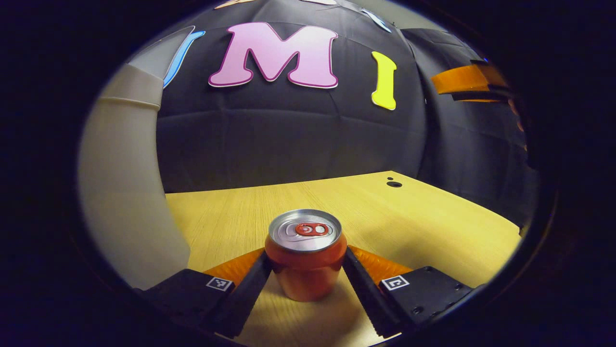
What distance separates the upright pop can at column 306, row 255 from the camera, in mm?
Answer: approximately 91 millimetres
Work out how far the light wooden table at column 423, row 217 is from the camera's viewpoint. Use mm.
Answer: approximately 293 millimetres
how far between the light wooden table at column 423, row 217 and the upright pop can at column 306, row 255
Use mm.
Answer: approximately 356 millimetres
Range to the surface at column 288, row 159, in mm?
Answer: approximately 458 millimetres
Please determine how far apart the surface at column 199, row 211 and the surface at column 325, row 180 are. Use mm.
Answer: approximately 405 millimetres
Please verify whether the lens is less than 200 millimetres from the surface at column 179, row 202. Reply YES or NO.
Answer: NO
